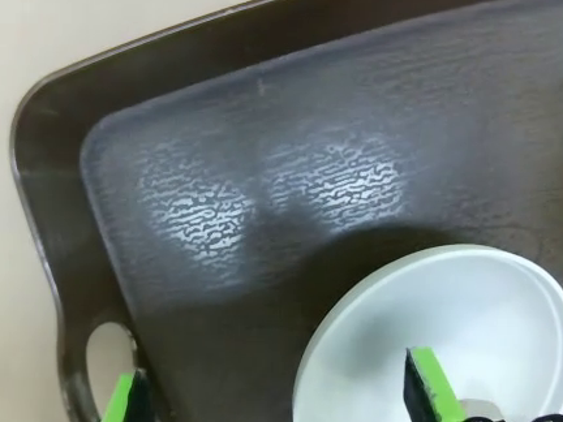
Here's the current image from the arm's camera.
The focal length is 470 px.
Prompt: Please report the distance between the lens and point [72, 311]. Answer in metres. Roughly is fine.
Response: Its depth is about 0.17 metres.

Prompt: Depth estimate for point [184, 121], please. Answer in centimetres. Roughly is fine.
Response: It's 19 centimetres away.

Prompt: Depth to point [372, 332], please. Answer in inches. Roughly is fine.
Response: Approximately 7 inches.

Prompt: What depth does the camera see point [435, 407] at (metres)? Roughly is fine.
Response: It's roughly 0.11 metres from the lens.

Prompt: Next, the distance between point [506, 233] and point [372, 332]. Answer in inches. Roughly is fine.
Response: They're about 4 inches apart.

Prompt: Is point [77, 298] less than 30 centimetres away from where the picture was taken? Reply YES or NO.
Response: YES

